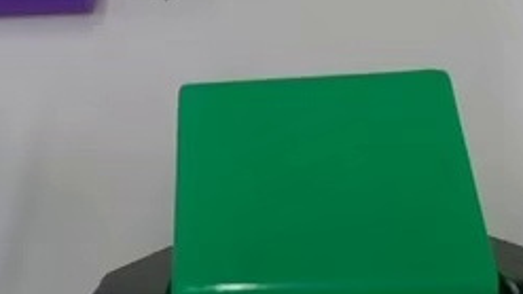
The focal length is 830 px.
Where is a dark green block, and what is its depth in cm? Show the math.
Pixel: (333, 273)
Edges: (174, 259), (487, 243)
Size in the image = √((487 - 174)² + (259 - 243)²) = 313 px
True size ≈ 2.9 cm
Depth = focal length · true size / size in the image = 830 · 2.9 / 313 = 7.7 cm
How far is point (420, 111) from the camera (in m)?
0.088
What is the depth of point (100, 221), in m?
0.114
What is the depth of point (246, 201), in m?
0.081
